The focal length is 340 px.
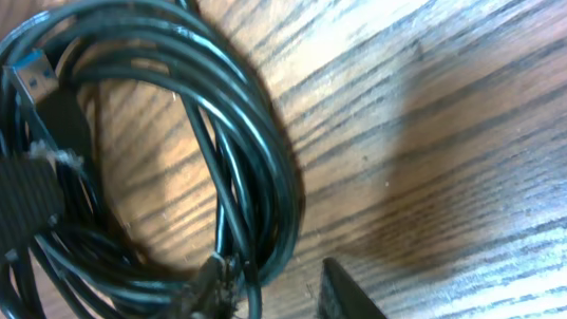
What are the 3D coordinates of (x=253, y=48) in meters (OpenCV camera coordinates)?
(-0.009, -0.034, 0.104)

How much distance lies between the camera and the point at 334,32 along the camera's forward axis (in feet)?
0.31

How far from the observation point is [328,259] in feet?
0.30

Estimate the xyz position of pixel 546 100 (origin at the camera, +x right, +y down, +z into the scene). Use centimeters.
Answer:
(6.1, -1.4, 7.9)

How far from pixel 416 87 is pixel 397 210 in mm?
35

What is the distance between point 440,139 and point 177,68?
0.08m

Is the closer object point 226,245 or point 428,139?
point 428,139

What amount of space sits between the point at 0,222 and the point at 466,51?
0.12m

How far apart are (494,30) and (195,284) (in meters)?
0.09

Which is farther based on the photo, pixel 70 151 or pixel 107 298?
pixel 107 298

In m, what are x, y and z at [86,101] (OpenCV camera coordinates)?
(-0.081, -0.024, 0.138)

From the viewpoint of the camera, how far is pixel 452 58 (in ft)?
0.28

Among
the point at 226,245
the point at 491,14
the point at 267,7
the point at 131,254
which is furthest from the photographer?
the point at 131,254

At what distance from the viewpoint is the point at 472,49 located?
82 mm

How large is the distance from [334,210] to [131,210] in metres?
0.09

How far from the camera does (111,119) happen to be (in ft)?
0.44

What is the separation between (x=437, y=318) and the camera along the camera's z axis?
10.2cm

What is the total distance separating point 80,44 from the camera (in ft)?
0.38

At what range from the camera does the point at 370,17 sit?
0.09 m

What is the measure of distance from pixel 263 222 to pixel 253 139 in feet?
0.09

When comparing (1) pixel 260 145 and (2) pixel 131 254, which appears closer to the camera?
(1) pixel 260 145

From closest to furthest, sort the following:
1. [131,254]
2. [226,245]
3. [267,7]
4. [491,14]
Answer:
[491,14] → [267,7] → [226,245] → [131,254]

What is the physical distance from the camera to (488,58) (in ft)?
0.27
